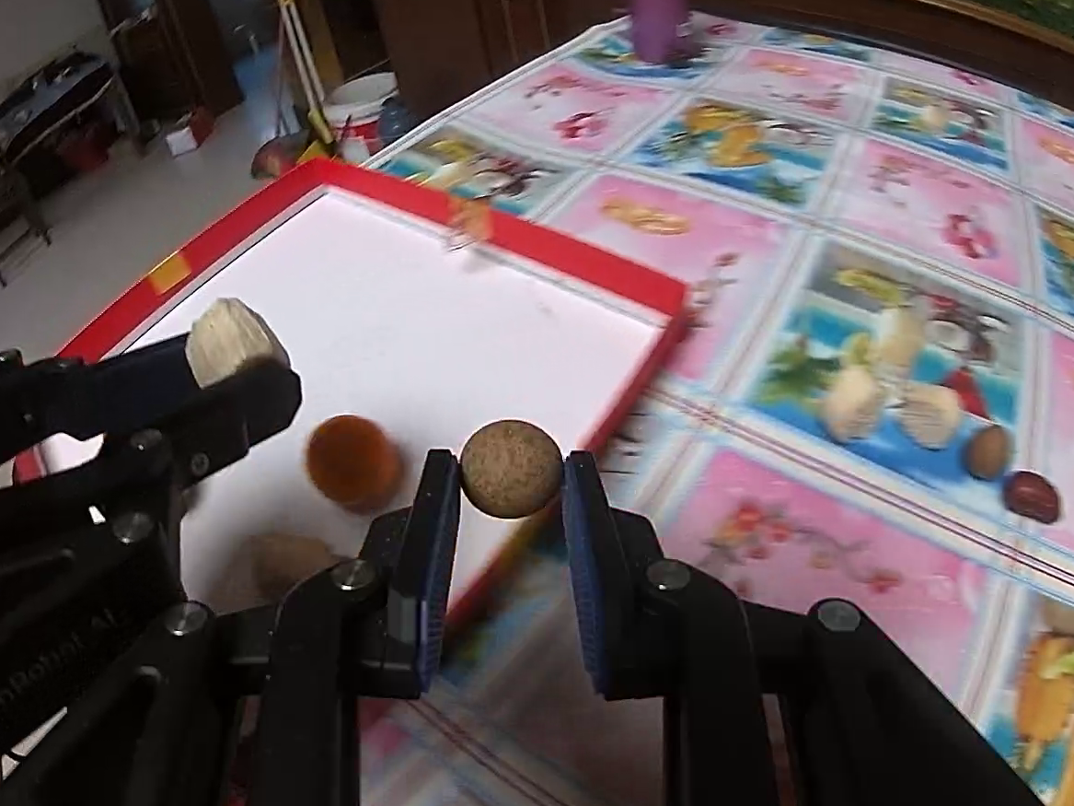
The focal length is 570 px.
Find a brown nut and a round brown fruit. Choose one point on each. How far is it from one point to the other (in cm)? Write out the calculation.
Brown nut: pixel (985, 451), depth ≈ 15.1 cm
Round brown fruit: pixel (513, 471), depth ≈ 11.2 cm
Offset in the image plane ≈ 17.6 cm
Depth offset = 15.1 - 11.2 = 3.9 cm
Straight-line distance = √(offset in the image plane² + depth offset²) = √(17.6² + 3.9²) = 18.0 cm
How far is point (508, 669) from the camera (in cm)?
15.3
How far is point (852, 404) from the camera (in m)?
0.17
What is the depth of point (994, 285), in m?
0.22
